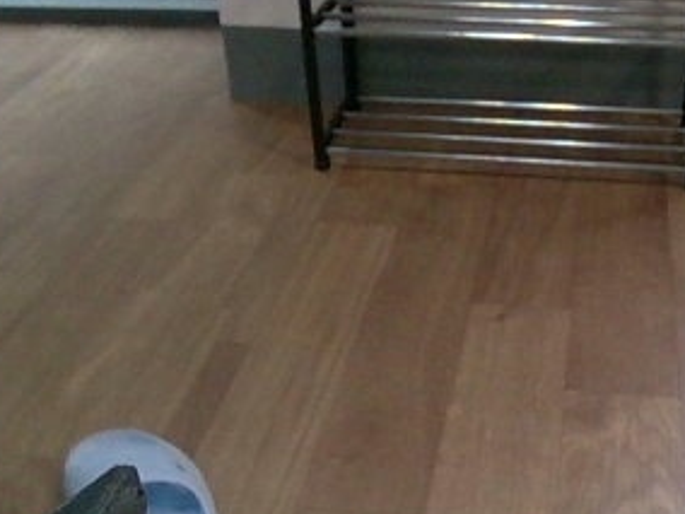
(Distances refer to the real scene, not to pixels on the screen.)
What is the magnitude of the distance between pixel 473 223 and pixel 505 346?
265mm

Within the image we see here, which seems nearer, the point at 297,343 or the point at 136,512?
the point at 136,512

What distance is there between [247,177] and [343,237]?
22.8 centimetres

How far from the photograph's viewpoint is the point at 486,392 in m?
0.923

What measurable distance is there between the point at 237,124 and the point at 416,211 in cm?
40.7

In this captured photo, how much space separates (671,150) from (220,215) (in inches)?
25.06

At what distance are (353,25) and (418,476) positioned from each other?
81.2 cm

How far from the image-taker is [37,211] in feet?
4.303

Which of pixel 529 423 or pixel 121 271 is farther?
pixel 121 271

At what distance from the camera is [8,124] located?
156.9cm

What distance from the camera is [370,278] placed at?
1113 mm

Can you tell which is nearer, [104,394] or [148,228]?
[104,394]

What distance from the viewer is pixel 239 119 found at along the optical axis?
5.071 feet

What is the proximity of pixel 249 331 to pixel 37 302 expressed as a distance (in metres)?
0.254

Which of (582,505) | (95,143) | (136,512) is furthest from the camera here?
(95,143)

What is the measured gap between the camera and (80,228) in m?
1.265

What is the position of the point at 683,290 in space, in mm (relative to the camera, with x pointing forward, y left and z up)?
(1044, -384, -38)

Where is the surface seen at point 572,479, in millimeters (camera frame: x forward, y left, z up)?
(809, -199, -192)

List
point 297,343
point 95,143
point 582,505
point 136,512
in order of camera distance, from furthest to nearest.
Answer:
1. point 95,143
2. point 297,343
3. point 582,505
4. point 136,512

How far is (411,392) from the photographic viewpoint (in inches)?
36.75

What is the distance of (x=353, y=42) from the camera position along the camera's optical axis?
4.989 ft

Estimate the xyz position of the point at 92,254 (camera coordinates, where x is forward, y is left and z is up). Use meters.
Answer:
(1.202, 0.296, 0.002)

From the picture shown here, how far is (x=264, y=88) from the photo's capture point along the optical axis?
5.159ft
